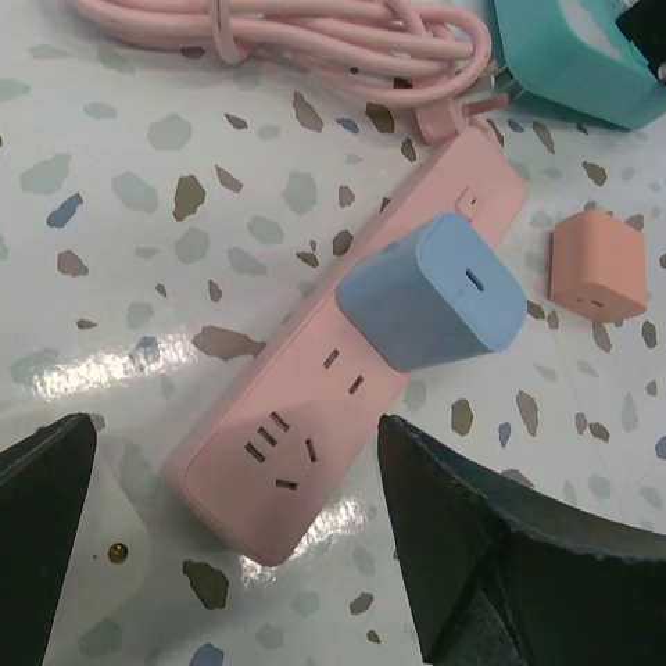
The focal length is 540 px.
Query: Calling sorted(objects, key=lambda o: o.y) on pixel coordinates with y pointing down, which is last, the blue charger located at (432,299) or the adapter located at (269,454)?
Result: The adapter.
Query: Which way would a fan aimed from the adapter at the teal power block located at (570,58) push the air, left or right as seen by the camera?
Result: Right.
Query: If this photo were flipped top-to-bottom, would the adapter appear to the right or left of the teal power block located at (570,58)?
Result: Left.
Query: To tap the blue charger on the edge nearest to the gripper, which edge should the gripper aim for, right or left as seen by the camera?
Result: Left.
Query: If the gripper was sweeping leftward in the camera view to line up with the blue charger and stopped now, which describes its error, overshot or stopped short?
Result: Overshot.
